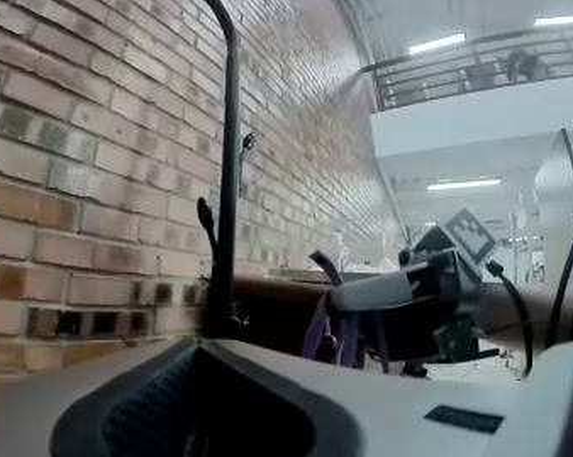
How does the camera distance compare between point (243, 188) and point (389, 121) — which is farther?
point (389, 121)

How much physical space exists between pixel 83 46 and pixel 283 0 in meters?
1.44

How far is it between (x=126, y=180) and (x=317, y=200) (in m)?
1.02

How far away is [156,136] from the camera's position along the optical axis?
1.560ft

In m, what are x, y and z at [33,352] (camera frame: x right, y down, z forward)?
(-0.369, 0.212, 0.249)

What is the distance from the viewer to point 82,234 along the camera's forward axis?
33.3 centimetres

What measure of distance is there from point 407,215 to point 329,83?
15.146ft

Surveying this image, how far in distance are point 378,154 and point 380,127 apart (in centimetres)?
40.6

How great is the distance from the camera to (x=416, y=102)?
3.71m

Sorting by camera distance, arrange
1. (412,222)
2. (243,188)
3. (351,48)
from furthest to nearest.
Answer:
(412,222), (351,48), (243,188)

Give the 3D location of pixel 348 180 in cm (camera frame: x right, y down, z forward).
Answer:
(46.3, -34.9, 195.5)

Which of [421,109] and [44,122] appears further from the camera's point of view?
[421,109]

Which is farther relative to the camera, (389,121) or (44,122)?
(389,121)

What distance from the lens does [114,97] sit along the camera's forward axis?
38.1 cm

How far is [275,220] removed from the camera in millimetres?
927

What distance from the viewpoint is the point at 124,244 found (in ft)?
1.34

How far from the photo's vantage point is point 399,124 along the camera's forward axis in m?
3.45

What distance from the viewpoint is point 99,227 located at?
0.36 meters

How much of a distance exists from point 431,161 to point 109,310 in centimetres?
414.5

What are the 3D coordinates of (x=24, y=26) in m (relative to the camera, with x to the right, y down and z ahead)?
(-0.410, -0.356, 0.204)

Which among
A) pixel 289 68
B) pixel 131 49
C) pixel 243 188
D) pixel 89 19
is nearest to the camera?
pixel 89 19

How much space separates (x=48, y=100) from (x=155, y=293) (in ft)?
1.39

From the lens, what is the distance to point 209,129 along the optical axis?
24.76 inches
